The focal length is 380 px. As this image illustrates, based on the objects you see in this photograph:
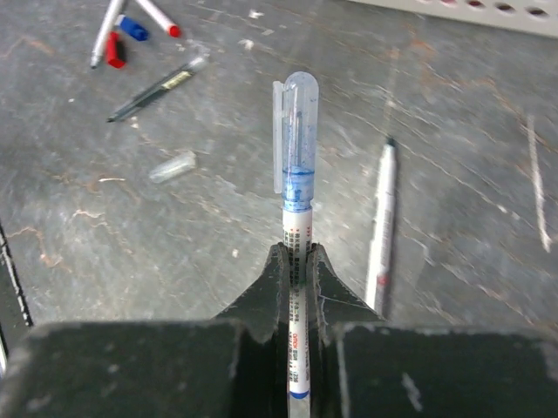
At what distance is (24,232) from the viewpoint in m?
0.408

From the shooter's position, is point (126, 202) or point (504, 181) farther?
point (126, 202)

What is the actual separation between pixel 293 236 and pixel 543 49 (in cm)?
17.1

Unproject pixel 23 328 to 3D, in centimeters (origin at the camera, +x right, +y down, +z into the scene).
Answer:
(-25.0, 11.8, 38.4)

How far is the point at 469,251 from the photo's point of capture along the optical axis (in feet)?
0.629

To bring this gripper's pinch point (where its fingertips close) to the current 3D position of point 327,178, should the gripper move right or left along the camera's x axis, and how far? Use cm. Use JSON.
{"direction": "right", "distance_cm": 2.2}

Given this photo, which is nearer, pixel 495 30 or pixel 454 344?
pixel 454 344

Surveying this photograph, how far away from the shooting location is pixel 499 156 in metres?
0.191

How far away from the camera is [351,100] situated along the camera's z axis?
0.239m

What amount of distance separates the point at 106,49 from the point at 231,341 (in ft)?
1.303

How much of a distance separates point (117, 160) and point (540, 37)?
33.0cm

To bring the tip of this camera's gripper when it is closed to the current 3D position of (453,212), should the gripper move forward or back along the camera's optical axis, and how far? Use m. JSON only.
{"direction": "forward", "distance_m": 0.049}

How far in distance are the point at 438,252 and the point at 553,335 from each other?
0.210 ft

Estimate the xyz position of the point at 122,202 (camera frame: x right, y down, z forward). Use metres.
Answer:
(-0.135, -0.006, 0.338)

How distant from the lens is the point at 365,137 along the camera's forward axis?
0.231m

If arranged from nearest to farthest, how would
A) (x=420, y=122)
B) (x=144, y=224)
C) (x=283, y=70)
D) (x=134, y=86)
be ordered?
(x=420, y=122) → (x=283, y=70) → (x=144, y=224) → (x=134, y=86)

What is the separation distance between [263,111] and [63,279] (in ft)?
0.823

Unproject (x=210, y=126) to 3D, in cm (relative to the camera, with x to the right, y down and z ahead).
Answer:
(-5.3, -6.4, 29.8)

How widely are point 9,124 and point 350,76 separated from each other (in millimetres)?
422

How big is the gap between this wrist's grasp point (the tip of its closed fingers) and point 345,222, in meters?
0.087

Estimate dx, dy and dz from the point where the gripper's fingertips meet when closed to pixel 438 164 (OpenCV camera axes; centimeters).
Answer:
(8.1, -4.3, 5.7)

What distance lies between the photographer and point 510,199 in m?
0.185

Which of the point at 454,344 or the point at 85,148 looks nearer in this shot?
the point at 454,344

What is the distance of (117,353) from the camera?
0.112 feet

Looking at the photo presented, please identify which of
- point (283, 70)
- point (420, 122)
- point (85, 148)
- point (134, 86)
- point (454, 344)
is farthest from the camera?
point (85, 148)

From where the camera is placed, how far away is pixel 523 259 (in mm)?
179

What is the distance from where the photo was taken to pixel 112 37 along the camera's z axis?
365 mm
